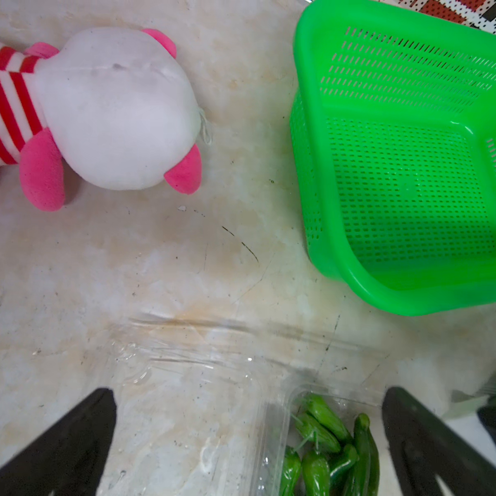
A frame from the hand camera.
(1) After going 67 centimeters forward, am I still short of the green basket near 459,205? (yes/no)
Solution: no
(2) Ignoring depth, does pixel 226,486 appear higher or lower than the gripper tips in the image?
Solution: lower
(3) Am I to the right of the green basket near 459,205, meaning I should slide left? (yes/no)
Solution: no
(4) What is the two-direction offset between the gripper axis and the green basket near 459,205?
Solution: 28.5 centimeters to the right / 3.6 centimeters down
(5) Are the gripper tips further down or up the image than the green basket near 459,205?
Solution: down
